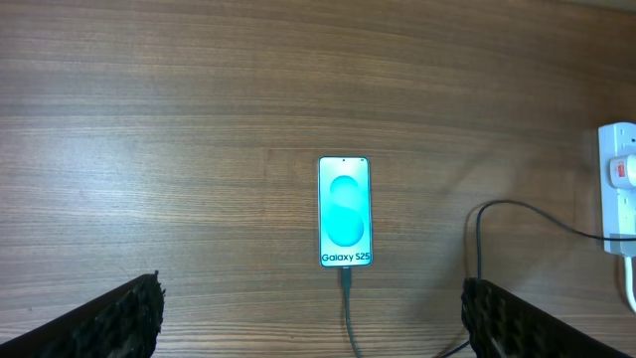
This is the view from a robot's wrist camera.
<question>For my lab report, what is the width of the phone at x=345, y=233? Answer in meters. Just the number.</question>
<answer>0.069</answer>
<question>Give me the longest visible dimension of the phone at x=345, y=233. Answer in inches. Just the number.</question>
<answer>5.7</answer>
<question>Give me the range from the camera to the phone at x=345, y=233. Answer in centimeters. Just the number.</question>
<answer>42.7</answer>
